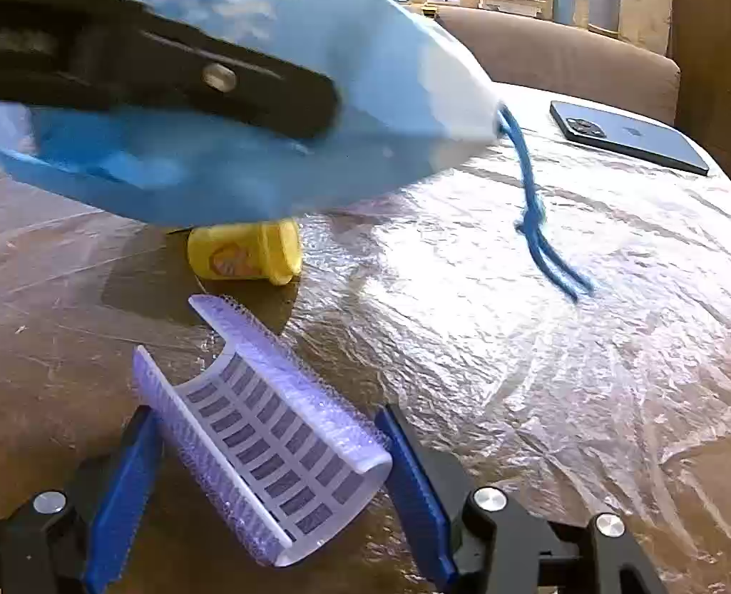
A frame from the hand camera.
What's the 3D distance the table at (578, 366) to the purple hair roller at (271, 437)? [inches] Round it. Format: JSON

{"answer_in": 5}

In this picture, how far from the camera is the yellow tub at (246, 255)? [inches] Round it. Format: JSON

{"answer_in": 7}

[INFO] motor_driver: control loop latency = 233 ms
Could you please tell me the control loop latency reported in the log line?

The reported control loop latency is 233 ms.

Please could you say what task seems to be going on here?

The gripper seems to be picking up or placing an item on the table.

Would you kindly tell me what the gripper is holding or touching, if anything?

Apparently a purple hair roller.

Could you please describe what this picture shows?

A robot gripper is positioned around an open purple hair roller on a plastic-covered table, with a small yellow tub, a blue and white item with a cord, and a smartphone also in view.

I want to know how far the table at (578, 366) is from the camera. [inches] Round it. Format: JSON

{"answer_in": 7}

